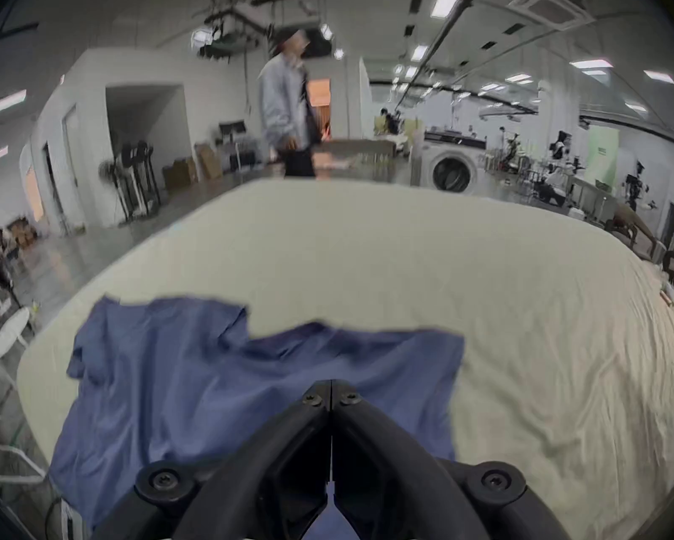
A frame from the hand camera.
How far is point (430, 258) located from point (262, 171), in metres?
It's about 5.356 m.
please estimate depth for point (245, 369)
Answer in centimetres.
About 22.1 cm.
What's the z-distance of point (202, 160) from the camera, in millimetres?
It's roughly 4360 mm from the lens.
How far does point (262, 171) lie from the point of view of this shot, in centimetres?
Its depth is about 494.6 cm.
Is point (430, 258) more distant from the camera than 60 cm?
no
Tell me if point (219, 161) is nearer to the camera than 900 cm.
yes
